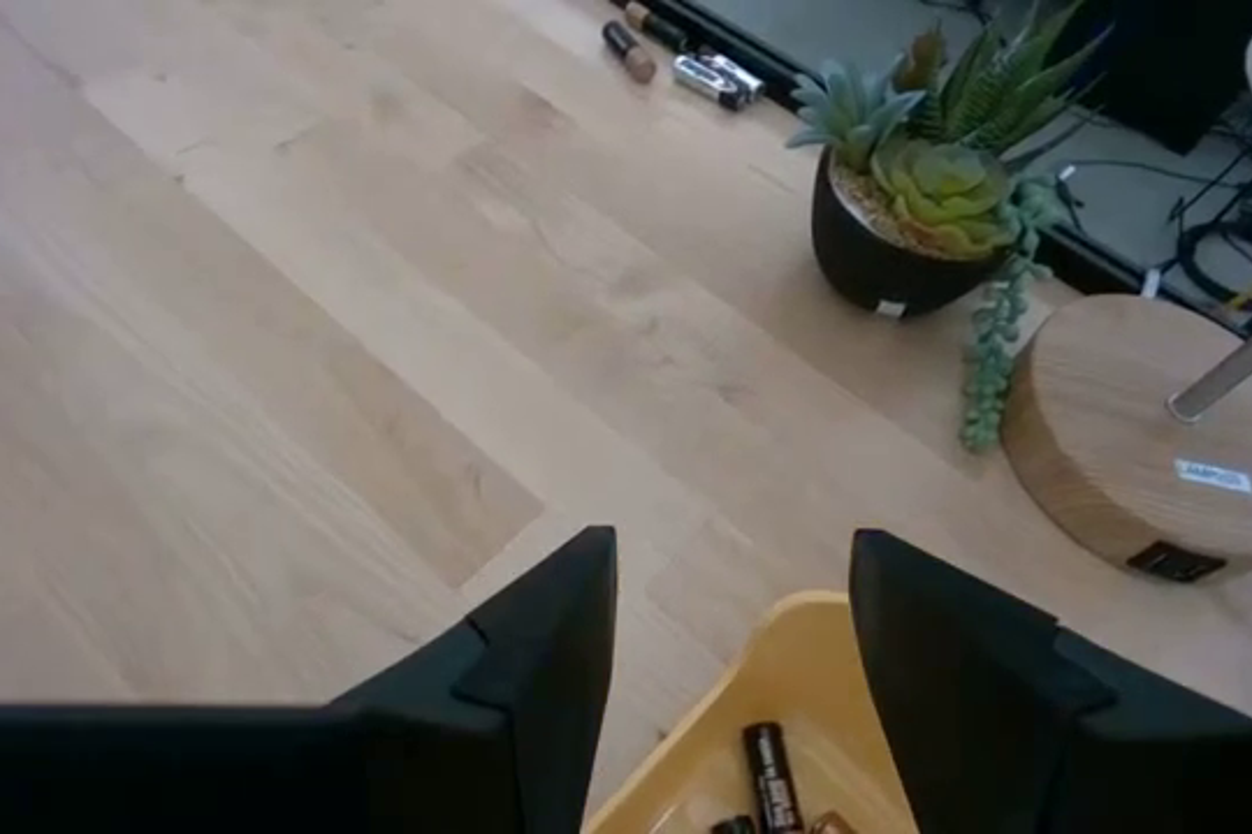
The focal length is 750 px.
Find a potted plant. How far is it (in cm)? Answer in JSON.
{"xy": [933, 211], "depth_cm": 31.3}
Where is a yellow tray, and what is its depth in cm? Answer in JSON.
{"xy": [794, 684], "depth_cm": 24.8}
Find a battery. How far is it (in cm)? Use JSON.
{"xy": [773, 786], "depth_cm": 24.2}
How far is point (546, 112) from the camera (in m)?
0.437
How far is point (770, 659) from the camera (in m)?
0.230
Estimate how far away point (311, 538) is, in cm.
28.0
